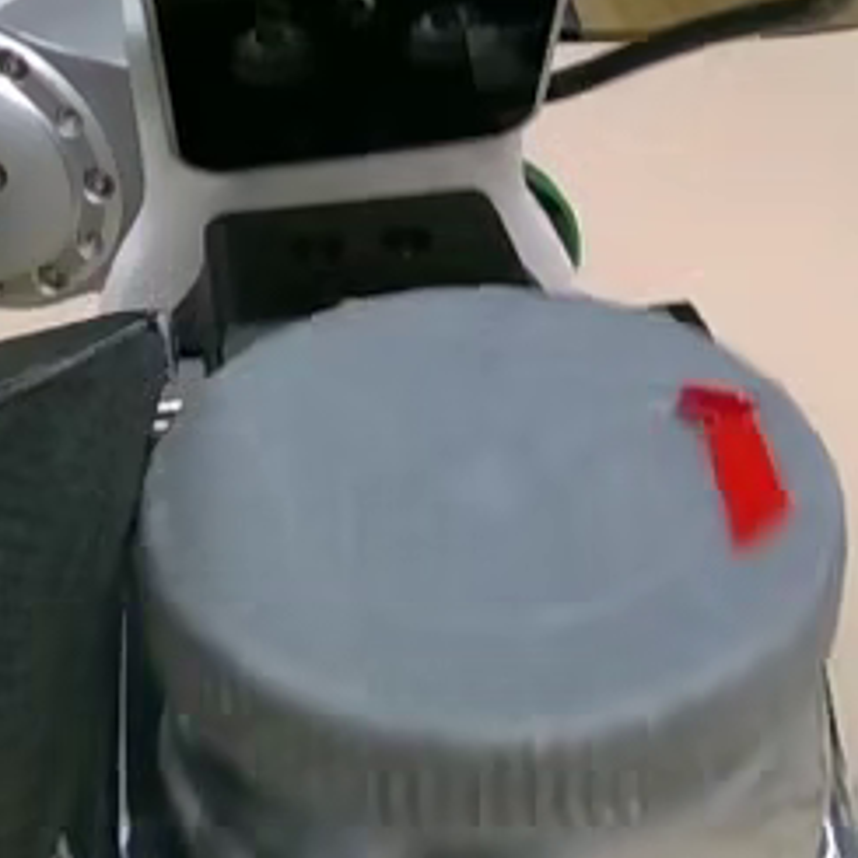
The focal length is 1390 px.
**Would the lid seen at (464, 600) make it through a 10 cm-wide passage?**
Yes

